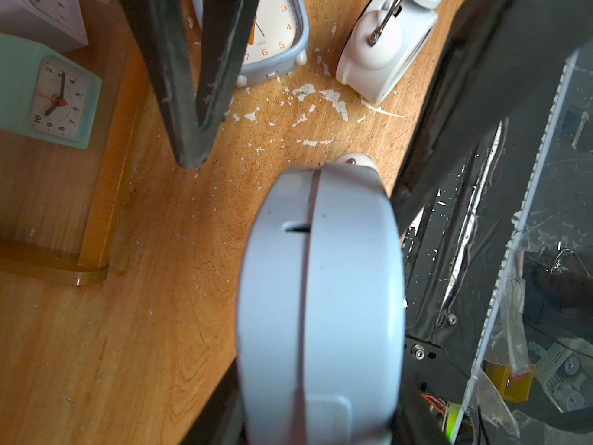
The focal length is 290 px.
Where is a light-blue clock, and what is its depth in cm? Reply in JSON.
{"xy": [278, 41], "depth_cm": 26.1}
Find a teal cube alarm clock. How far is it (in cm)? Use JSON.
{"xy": [38, 92], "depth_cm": 19.7}
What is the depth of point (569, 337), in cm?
33.4
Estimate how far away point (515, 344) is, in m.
0.325
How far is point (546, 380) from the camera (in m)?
0.331
